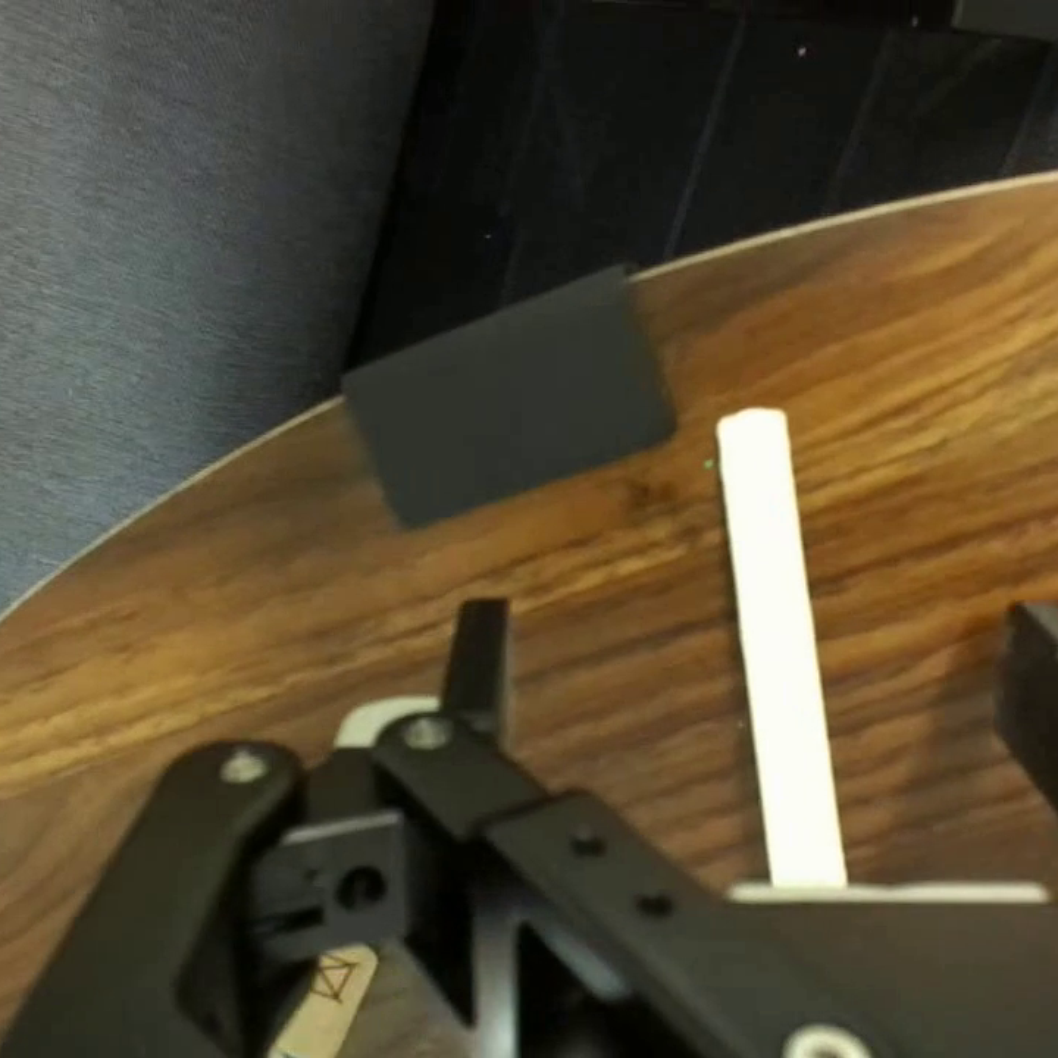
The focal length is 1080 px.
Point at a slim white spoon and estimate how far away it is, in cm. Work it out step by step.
Pixel: (782, 648)
Edges: (741, 655), (815, 645)
Span in the image = sqrt((815 - 741)^2 + (655 - 645)^2) = 75 px
Physical span ≈ 1.2 cm
Distance = focal length * physical span / span in the image = 1080 * 1.2 / 75 = 17.3 cm
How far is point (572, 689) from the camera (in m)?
0.187
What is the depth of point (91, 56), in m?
0.784
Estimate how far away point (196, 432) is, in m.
0.864
